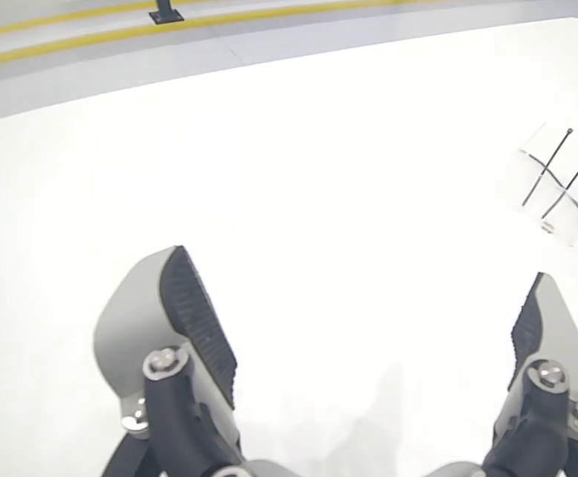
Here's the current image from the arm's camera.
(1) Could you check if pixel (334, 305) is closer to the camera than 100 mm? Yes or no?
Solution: No.
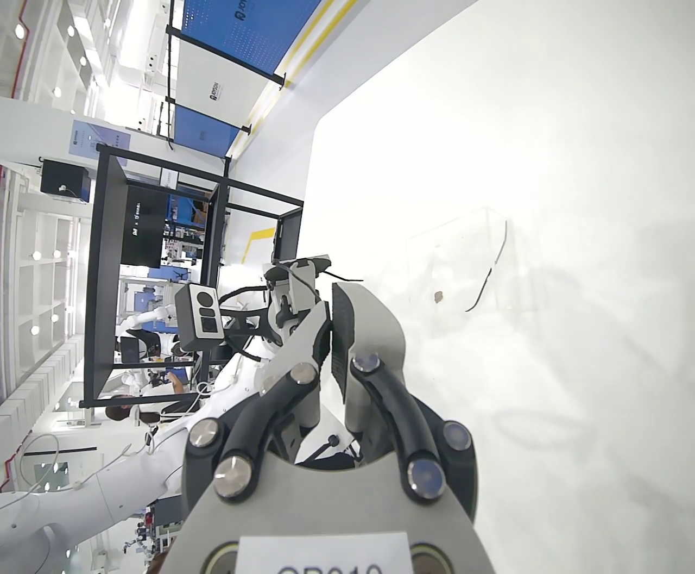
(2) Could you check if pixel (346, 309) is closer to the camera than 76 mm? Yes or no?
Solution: No.
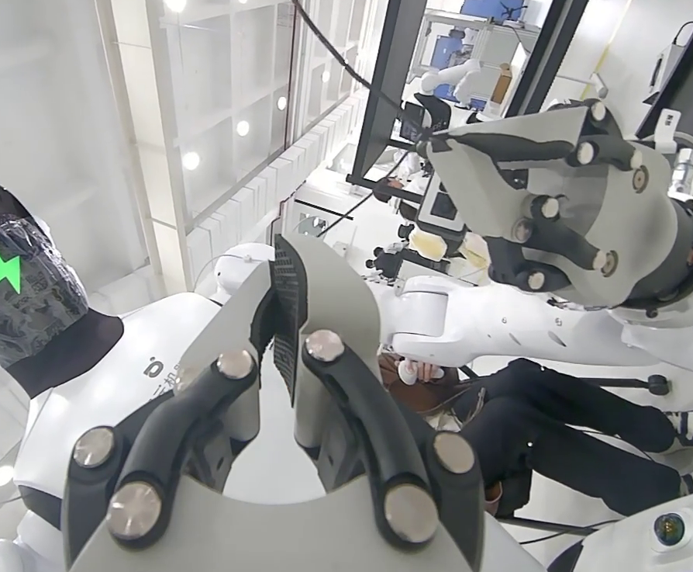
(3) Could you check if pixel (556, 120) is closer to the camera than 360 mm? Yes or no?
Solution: Yes.
